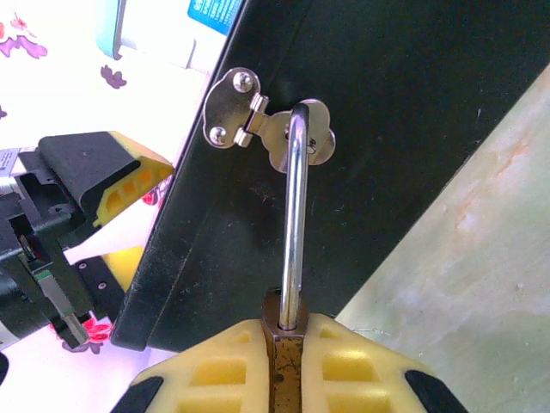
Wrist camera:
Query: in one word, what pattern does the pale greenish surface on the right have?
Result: marbled
Query: What's the distance to the point at <285, 320> from the camera position? Round it.
Result: 8 cm
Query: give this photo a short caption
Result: robot gripper handling a padlock on a metal hasp
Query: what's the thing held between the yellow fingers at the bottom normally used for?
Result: it's a padlock, used to keep something locked shut.
Query: Which is farther away in this picture, the silver clasp seen at <276, 136> or the padlock seen at <287, 366>?
Result: The silver clasp
